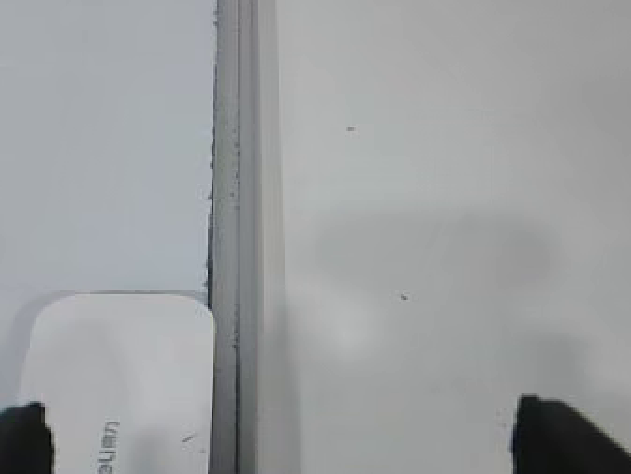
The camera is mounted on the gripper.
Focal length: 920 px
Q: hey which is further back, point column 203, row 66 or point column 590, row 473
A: point column 203, row 66
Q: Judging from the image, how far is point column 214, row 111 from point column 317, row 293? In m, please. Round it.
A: 0.11
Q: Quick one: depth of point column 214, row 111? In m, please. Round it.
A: 0.43
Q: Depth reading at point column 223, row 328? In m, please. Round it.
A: 0.36
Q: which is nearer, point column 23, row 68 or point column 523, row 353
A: point column 523, row 353
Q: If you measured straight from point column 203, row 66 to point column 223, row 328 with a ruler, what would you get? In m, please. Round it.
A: 0.14
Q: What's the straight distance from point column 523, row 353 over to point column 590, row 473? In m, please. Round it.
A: 0.28
